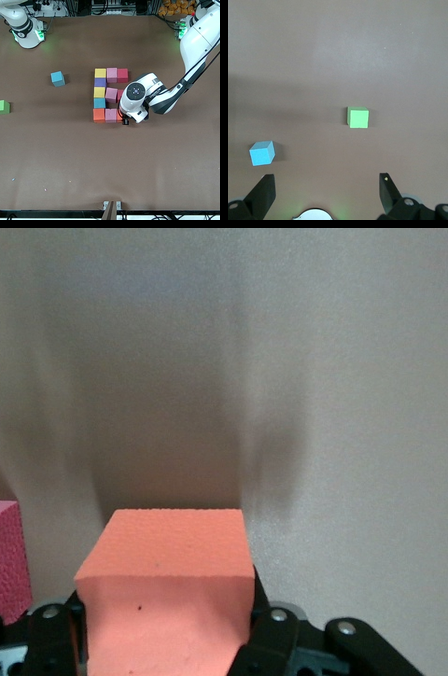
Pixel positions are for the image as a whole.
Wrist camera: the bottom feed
Tell me the distance from the viewpoint to the spot at (347, 515). A rough figure will do.
=> Approx. 7 inches.
For this image, determine the depth of the orange block @ (169, 587). A rough figure will do.
=> Approx. 4 inches.
I want to know how far the spot at (202, 555) is from the camera. A rough figure will do.
=> Approx. 5 inches.
